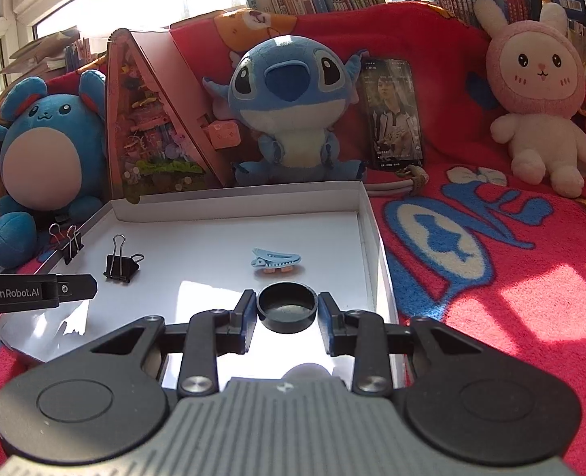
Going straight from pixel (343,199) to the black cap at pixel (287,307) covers 17 cm.
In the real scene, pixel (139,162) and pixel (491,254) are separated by 42 cm, point to point.
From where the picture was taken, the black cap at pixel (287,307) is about 15 cm away.
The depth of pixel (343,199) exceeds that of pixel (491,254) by 7 cm.
